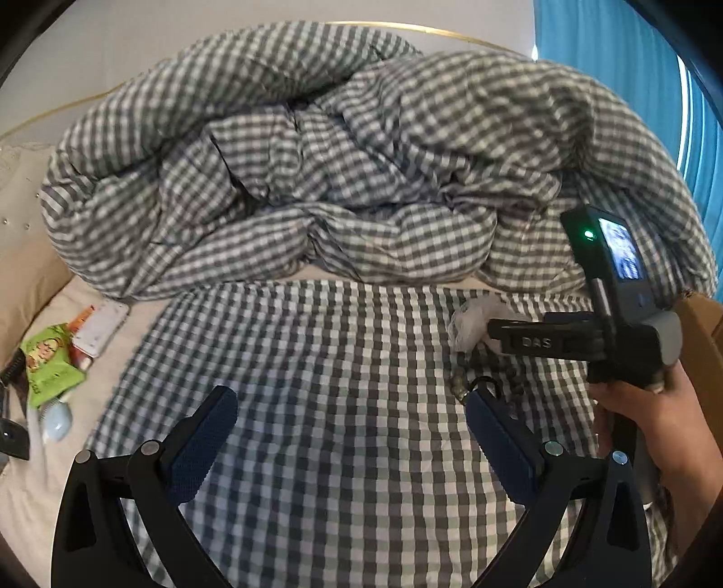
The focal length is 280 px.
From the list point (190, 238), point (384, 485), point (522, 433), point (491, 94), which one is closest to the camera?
point (522, 433)

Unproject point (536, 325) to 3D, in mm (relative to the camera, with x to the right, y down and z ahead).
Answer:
(132, 11, 167)

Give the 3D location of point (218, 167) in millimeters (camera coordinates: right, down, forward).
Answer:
(-173, -184, 299)

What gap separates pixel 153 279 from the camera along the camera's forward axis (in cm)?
32.6

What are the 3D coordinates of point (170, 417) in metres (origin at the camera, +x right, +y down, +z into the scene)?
(-0.180, 0.107, 0.220)

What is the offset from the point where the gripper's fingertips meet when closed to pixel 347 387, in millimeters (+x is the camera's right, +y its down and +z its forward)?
(-3, 40, 128)

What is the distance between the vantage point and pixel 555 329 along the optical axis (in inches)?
5.93

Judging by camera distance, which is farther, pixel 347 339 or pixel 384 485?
pixel 347 339

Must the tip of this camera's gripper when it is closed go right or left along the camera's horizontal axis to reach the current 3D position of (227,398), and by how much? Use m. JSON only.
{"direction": "left", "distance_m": 0.049}

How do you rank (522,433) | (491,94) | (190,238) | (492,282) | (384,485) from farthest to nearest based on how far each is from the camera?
(492,282)
(190,238)
(491,94)
(384,485)
(522,433)

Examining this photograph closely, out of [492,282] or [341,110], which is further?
[492,282]

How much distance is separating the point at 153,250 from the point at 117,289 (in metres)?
0.079

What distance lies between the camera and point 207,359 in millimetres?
282

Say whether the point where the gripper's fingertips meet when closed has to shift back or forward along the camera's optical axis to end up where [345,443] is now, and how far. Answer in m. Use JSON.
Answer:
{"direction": "forward", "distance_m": 0.086}

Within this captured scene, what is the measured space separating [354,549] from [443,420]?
0.137 meters

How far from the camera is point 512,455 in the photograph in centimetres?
6.9

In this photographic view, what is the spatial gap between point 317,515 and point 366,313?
22.4 cm

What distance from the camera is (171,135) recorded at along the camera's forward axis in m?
0.236

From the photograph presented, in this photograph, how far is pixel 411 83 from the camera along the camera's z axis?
22.9 cm

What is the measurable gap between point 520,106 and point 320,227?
29.8 cm

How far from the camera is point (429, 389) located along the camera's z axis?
25.6 centimetres

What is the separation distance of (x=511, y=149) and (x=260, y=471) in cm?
42.6

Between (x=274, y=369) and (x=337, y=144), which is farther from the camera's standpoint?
(x=337, y=144)

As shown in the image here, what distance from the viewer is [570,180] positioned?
28.5 cm

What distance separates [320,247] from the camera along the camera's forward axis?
37.2 centimetres

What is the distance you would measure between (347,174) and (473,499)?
14.47 inches

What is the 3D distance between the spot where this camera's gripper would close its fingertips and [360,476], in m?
0.115
